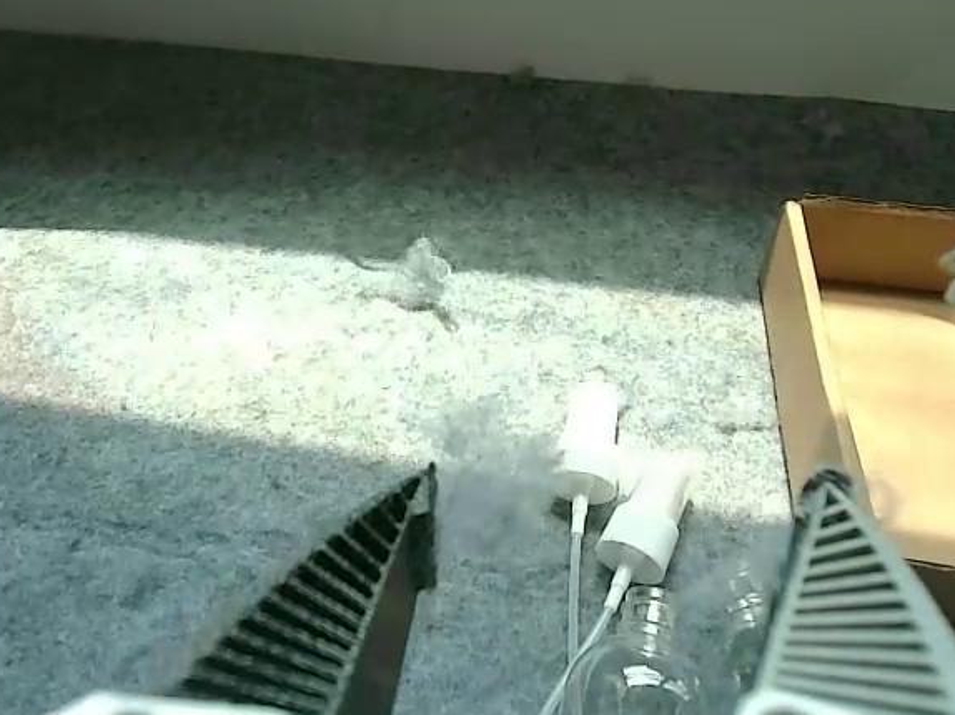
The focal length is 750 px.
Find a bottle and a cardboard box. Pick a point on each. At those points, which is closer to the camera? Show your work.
Bottle: at (629, 690), depth ≈ 22.6 cm
Cardboard box: at (880, 366), depth ≈ 29.7 cm
Comparison: 22.6 < 29.7
Closer: bottle
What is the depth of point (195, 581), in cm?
24.6
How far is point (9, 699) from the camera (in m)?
0.22
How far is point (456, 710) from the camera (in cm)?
22.3
